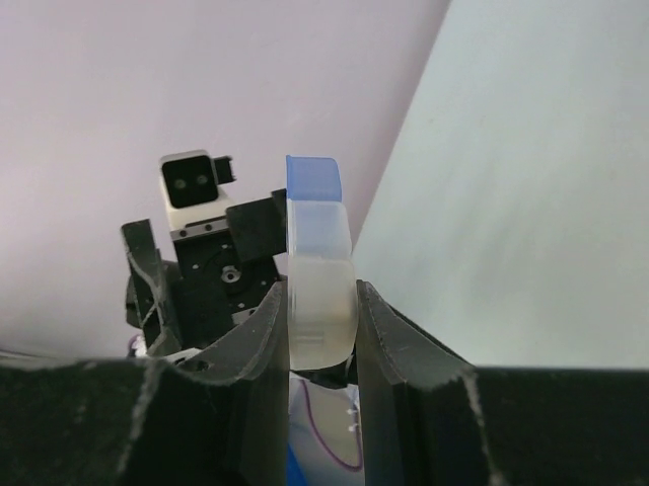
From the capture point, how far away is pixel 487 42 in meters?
0.622

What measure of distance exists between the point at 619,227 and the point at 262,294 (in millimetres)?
321

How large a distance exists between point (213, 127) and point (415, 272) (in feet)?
1.492

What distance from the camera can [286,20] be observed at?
740 mm

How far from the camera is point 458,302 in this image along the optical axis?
505mm

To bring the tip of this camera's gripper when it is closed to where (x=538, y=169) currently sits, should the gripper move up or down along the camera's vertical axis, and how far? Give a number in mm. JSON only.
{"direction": "up", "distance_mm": 105}

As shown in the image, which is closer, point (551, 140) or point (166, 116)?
point (551, 140)

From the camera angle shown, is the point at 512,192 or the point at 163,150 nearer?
the point at 512,192

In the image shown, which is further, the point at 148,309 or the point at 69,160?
the point at 69,160

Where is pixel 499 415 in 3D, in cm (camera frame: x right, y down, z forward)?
(1.4, 1.4, 3.3)

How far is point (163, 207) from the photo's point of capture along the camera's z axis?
73.6cm

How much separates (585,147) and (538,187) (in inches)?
2.38

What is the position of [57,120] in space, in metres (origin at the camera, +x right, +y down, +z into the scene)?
(-0.454, -0.208, 0.654)

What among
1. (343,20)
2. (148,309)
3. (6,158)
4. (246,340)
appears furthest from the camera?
(343,20)

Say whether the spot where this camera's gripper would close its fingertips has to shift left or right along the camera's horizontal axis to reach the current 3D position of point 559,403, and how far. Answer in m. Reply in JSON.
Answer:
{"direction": "right", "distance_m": 0.020}

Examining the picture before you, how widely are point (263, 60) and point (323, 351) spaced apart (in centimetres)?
72.9

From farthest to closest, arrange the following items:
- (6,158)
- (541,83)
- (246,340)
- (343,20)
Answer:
1. (343,20)
2. (6,158)
3. (541,83)
4. (246,340)

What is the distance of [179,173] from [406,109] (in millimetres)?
644

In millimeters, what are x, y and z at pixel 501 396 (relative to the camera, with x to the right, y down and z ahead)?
(14, 13, 33)

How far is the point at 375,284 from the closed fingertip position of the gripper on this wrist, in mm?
559

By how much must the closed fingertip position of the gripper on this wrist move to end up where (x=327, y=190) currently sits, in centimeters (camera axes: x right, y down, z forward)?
(0.0, -4.0, 1.6)

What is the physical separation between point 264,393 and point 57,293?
0.796 metres

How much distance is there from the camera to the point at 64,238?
0.693 m

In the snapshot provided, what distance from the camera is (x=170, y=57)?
691 mm

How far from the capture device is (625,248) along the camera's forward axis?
1.123 feet

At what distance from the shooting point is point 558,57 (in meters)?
0.478

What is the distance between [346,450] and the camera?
2.034 feet
